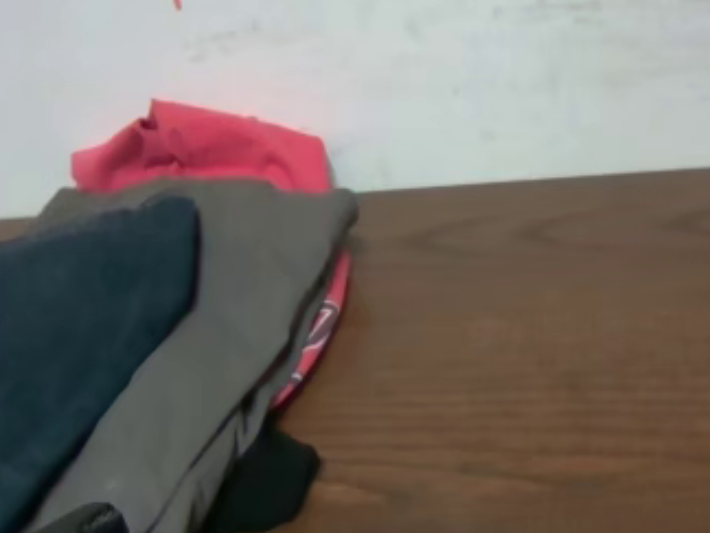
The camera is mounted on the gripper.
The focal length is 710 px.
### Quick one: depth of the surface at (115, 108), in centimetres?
Roughly 61.9 centimetres.

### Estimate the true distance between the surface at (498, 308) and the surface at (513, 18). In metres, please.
Around 0.245 metres, point to point.

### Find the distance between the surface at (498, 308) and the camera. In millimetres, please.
441 millimetres from the camera.

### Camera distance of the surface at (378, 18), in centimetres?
That's 56.0 centimetres.

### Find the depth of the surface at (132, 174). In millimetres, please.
It's 584 millimetres away.

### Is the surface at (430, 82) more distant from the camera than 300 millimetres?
yes

